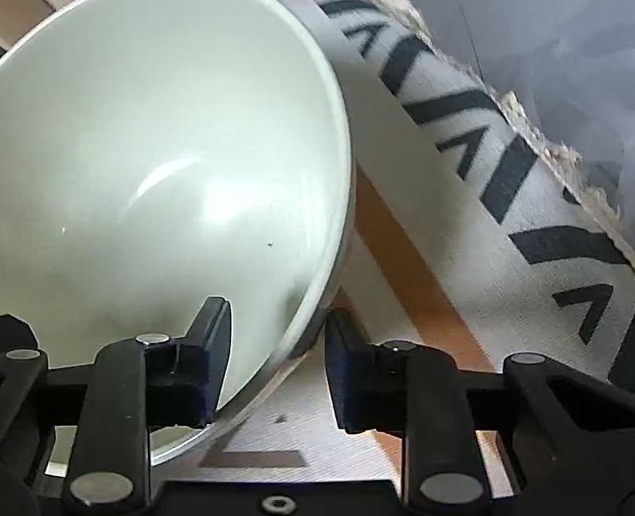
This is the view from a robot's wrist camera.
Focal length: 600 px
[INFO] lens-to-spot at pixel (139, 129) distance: 18.7 centimetres
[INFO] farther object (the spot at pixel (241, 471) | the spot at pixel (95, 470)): the spot at pixel (241, 471)
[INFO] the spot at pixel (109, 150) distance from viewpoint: 18.9 centimetres
